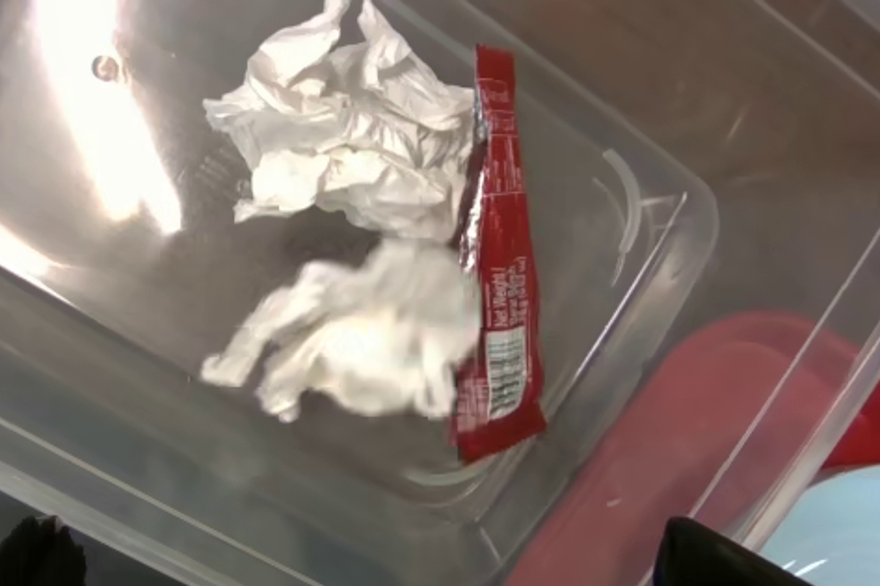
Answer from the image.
fingertip-to-pale blue plate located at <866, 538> distance (inches): 10.9
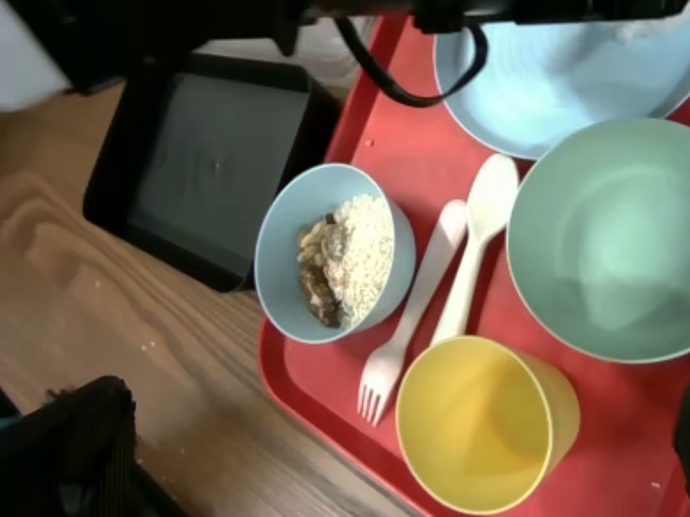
fingertip-to-mint green bowl located at <639, 216> distance (inches): 10.1
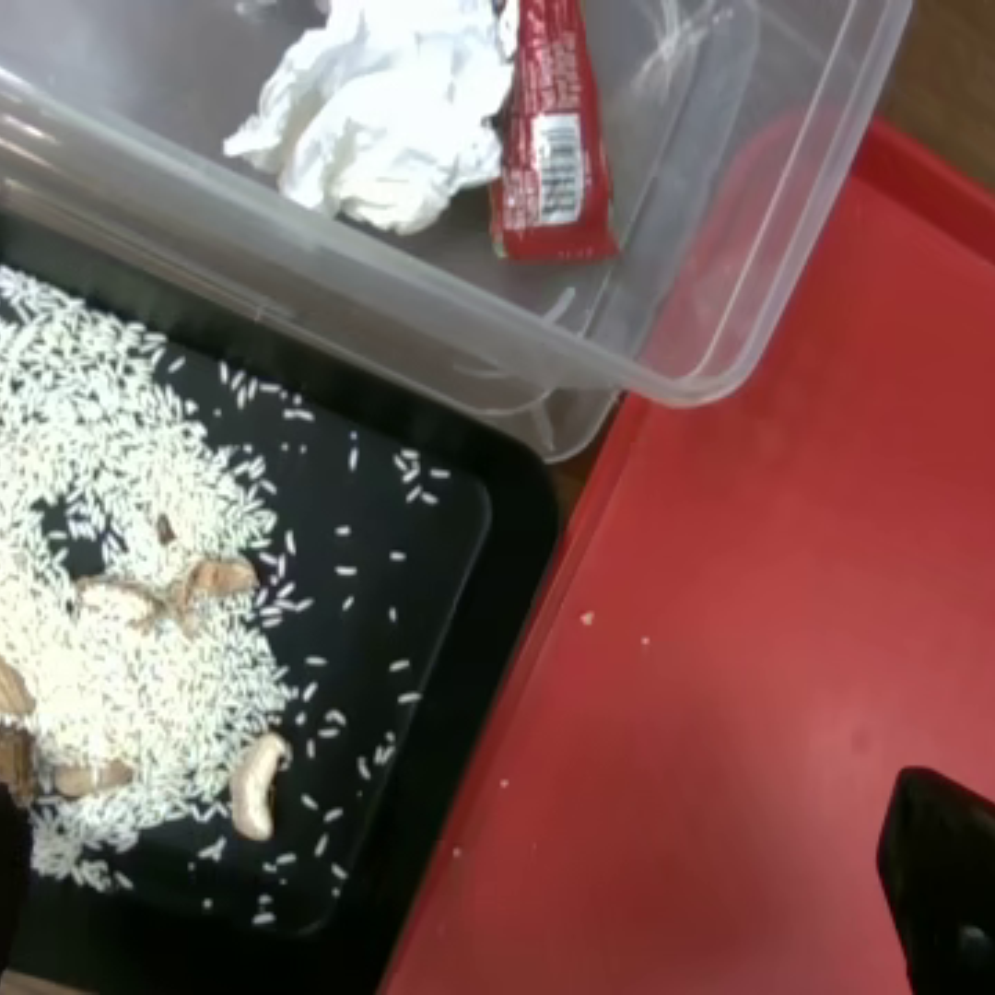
fingertip-to-white tissue distance (inches): 8.6
